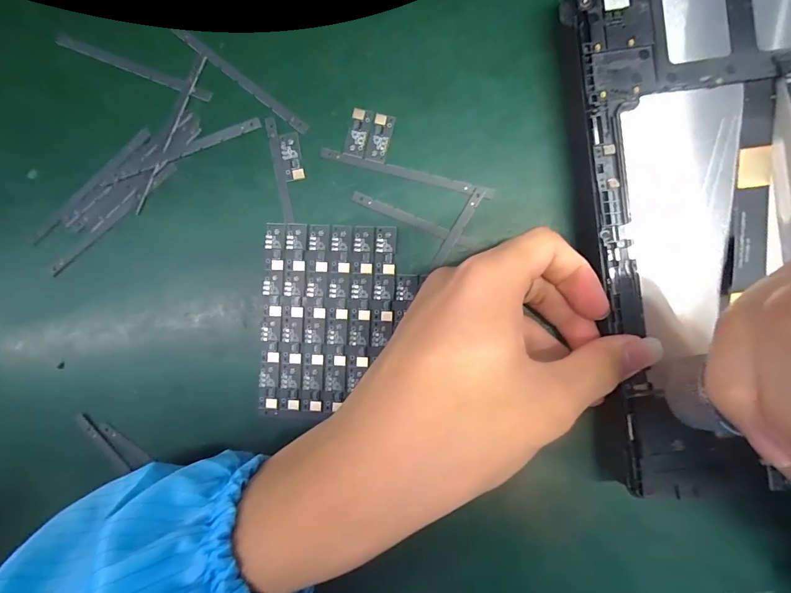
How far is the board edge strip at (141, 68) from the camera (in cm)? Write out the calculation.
Edges: (56, 37), (212, 97)
Actual span ≈ 9.4 cm
Apparent span = √((212 − 56)² + (97 − 37)²) = 167 px
Focal length ≈ 380 px
Distance = focal length × actual span ÷ apparent span = 380 × 9.4 ÷ 167 = 21.4 cm
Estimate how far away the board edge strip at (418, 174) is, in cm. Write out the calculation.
Edges: (321, 152), (493, 194)
Actual span ≈ 9.6 cm
Apparent span = √((493 − 321)² + (194 − 152)²) = 177 px
Distance = focal length × actual span ÷ apparent span = 380 × 9.6 ÷ 177 = 20.6 cm
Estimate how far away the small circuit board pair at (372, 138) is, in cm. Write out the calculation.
Edges: (375, 112), (363, 158)
Actual span ≈ 2.6 cm
Apparent span = √((375 − 363)² + (158 − 112)²) = 48 px
Distance = focal length × actual span ÷ apparent span = 380 × 2.6 ÷ 48 = 20.6 cm
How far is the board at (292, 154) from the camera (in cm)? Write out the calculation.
Edges: (287, 132), (295, 181)
Actual span ≈ 2.7 cm
Apparent span = √((295 − 287)² + (181 − 132)²) = 50 px
Distance = focal length × actual span ÷ apparent span = 380 × 2.7 ÷ 50 = 20.5 cm
